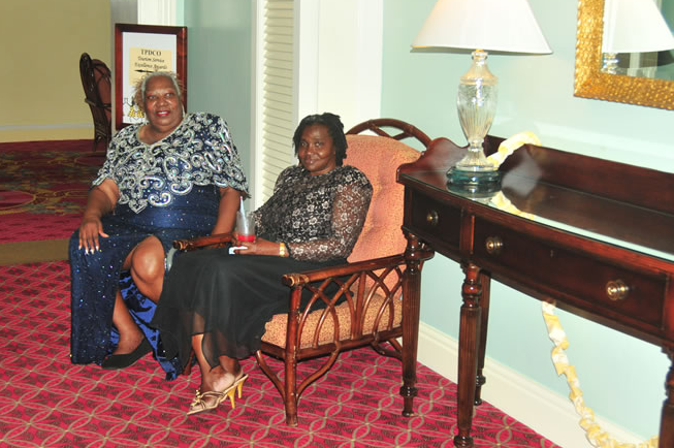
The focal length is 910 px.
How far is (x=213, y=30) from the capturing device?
5.56 metres

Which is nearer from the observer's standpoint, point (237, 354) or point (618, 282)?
point (618, 282)

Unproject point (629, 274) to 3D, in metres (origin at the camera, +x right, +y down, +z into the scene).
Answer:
(0.72, 0.12, 2.25)

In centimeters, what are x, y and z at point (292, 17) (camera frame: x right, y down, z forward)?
(-22, -101, 440)

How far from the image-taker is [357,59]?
13.8ft

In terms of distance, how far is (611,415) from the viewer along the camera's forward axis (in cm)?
314

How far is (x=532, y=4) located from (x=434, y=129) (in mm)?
776

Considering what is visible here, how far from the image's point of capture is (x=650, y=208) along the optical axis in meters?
2.73

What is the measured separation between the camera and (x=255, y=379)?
3848mm

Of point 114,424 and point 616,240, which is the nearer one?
point 616,240

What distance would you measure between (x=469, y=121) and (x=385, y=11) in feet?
4.07

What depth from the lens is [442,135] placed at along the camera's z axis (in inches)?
151

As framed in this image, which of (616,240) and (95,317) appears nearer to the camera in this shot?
(616,240)

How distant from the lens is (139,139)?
4099 millimetres

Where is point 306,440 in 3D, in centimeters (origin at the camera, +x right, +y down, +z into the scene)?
(-11, 78, 329)

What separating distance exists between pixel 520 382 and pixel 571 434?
0.99 feet

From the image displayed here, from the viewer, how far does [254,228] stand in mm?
3533

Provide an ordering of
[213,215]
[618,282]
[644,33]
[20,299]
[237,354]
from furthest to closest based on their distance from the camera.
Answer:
1. [20,299]
2. [213,215]
3. [237,354]
4. [644,33]
5. [618,282]

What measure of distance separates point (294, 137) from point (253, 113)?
49.6 inches

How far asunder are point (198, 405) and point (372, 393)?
2.35ft

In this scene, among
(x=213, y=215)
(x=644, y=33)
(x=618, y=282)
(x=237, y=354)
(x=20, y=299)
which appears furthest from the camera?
(x=20, y=299)

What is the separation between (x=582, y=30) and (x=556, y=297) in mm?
1007

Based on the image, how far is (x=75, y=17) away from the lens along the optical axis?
1044 cm
